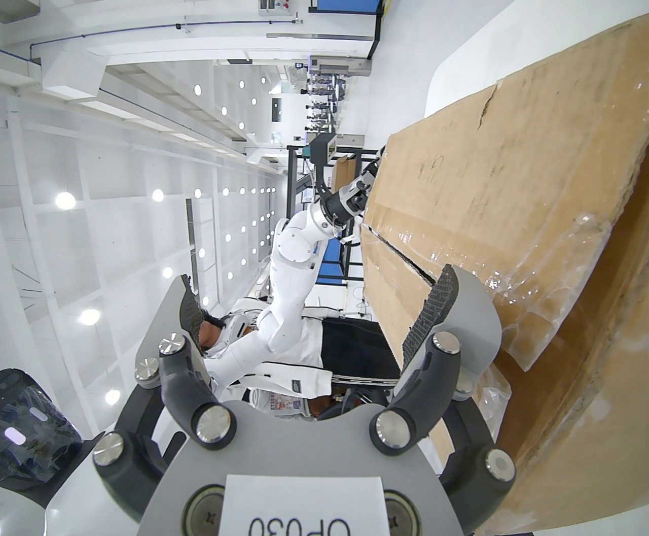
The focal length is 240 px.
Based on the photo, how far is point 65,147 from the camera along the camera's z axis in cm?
281.8

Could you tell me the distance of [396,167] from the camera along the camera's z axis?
0.290 metres

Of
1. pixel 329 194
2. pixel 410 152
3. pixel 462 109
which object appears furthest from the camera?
pixel 329 194

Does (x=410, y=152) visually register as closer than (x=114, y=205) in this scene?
Yes

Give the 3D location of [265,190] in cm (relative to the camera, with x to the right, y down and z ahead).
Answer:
(-129.8, -195.0, 671.4)

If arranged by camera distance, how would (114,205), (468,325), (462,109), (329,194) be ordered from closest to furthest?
(468,325) < (462,109) < (329,194) < (114,205)

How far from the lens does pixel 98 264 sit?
3164 mm

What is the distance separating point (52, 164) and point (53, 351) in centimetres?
223.6

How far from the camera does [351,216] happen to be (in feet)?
1.417

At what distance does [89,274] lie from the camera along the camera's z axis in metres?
3.088

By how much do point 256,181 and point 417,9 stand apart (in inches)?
200.26

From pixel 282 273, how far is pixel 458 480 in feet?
1.526

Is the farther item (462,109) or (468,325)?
(462,109)

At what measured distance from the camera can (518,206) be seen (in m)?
0.106

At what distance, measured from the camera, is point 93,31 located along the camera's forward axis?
2464mm

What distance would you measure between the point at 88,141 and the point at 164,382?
444.6cm

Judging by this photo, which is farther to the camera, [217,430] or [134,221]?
[134,221]

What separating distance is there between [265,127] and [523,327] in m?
6.578

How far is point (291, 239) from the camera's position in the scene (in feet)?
1.546

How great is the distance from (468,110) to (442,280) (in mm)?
132

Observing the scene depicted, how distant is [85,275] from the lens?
3.040 metres

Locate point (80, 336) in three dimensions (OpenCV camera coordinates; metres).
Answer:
(-2.938, 0.965, 2.967)

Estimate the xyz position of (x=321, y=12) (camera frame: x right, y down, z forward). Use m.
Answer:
(0.143, -3.538, 3.204)
